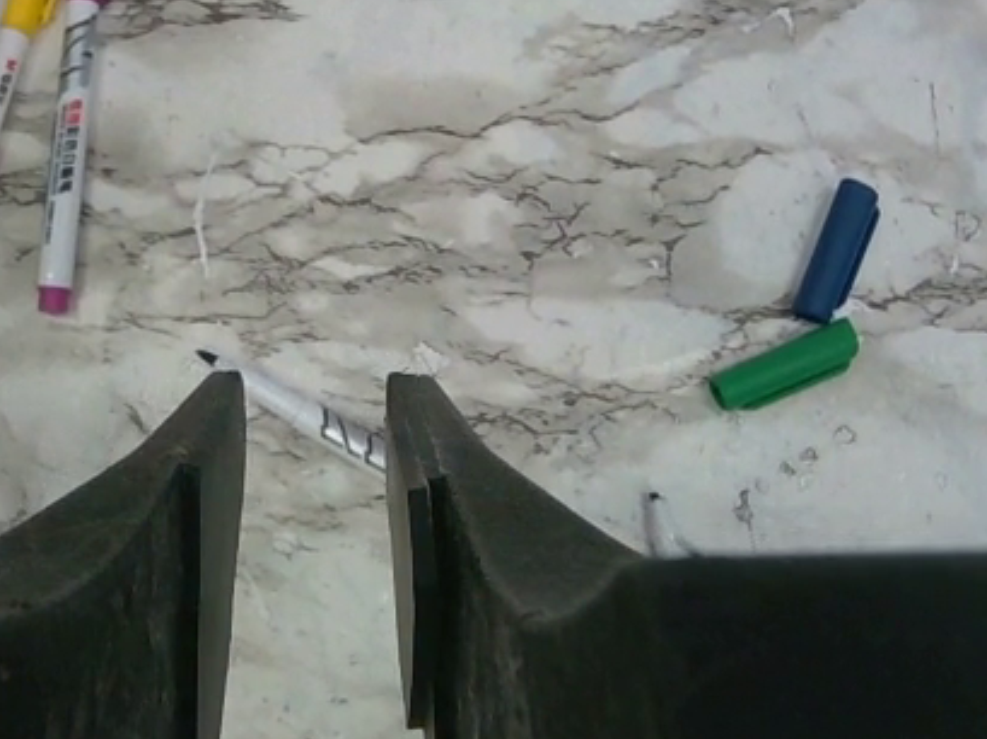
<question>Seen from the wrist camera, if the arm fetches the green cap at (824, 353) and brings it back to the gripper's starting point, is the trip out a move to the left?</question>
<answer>no</answer>
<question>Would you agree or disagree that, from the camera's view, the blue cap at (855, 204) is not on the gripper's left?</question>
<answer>agree</answer>
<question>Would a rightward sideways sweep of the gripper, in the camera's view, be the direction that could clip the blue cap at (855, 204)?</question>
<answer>yes</answer>
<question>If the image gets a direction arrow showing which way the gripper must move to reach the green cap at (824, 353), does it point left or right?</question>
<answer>right</answer>
